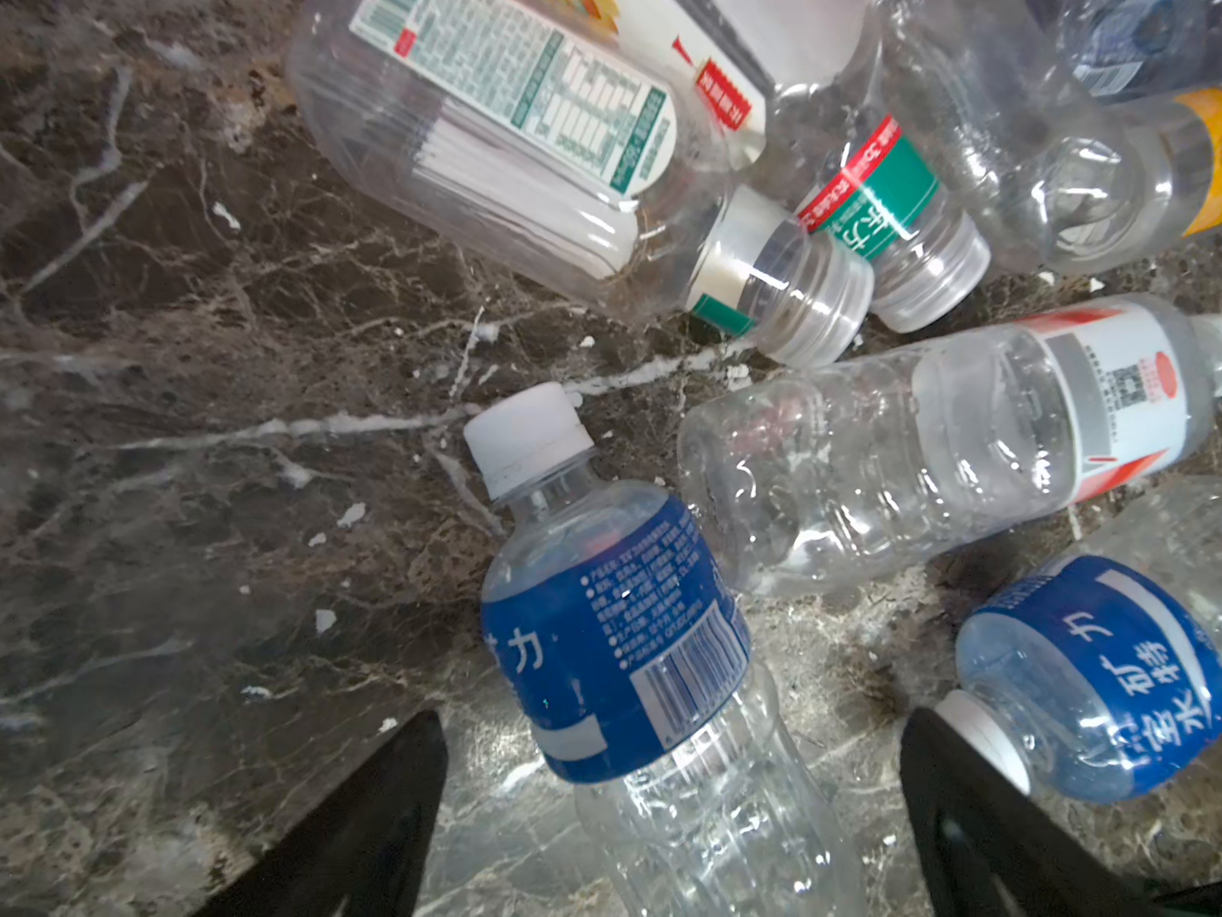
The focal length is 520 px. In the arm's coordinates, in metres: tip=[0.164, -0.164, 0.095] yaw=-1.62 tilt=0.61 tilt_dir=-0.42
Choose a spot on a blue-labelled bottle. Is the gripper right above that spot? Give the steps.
Blue-labelled bottle: at (614, 622)
Going straight down, the gripper lands at: (637, 693)
Error right in the image ≈ -0.005 m
Error up in the image ≈ 0.015 m
Image right, in the arm's axes = (cos(yaw), sin(yaw)) = (cos(-1.62), sin(-1.62)) = (-0.049, -0.999)
Image up, in the arm's axes = (-sin(yaw), cos(yaw)) = (0.999, -0.049)
Move = error right · image right + error up · image up = -0.005 · (-0.049, -0.999) + 0.015 · (0.999, -0.049) = (0.015, 0.004) m
New position = tip + move = (0.164, -0.164) + (0.015, 0.004) = (0.179, -0.160) m
Length of the move = √(0.015² + 0.004²) = 0.016 m
Lined up (within 0.02 m)? 0.016 < 0.02, so yes
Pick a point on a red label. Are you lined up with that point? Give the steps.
Red label: at (725, 100)
Going straight down, the gripper lands at: (637, 693)
Error right in the image ≈ 0.029 m
Error up in the image ≈ 0.149 m
Image right, in the arm's axes = (cos(yaw), sin(yaw)) = (cos(-1.62), sin(-1.62)) = (-0.049, -0.999)
Image up, in the arm's axes = (-sin(yaw), cos(yaw)) = (0.999, -0.049)
Move = error right · image right + error up · image up = 0.029 · (-0.049, -0.999) + 0.149 · (0.999, -0.049) = (0.147, -0.036) m
New position = tip + move = (0.164, -0.164) + (0.147, -0.036) = (0.311, -0.200) m
Length of the move = √(0.147² + (-0.036)²) = 0.151 m
Lined up (within 0.02 m)? 0.151 ≥ 0.02, so no
